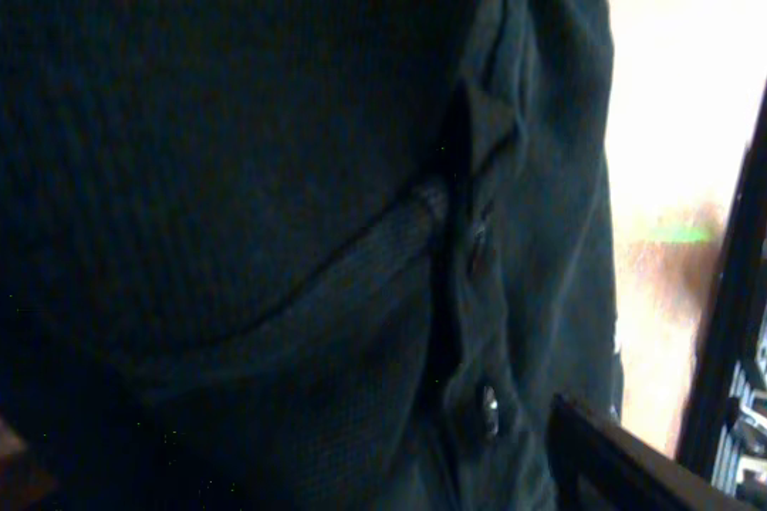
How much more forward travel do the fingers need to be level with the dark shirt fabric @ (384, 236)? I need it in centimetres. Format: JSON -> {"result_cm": 3.8}
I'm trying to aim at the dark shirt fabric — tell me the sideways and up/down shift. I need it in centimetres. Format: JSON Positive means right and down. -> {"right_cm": 0.1, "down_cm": -2.5}
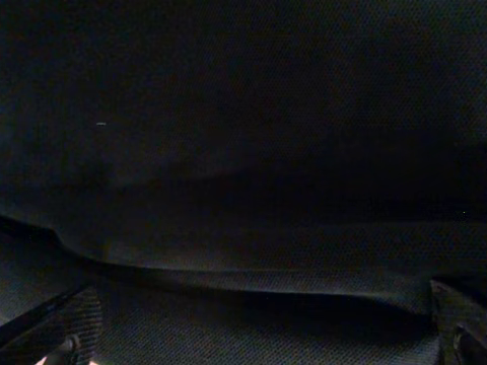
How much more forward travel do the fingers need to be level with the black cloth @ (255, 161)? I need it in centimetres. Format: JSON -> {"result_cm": 2.4}
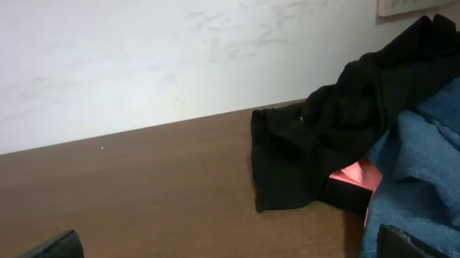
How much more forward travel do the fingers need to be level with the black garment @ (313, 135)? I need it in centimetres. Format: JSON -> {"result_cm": 24.9}
